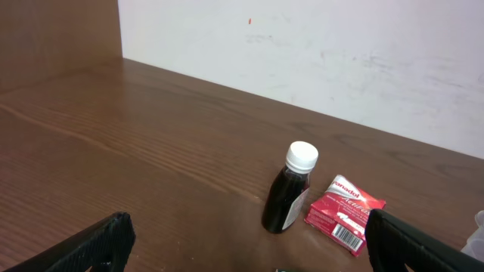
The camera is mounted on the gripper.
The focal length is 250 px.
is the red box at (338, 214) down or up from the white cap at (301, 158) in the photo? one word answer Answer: down
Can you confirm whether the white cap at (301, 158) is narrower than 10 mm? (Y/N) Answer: N
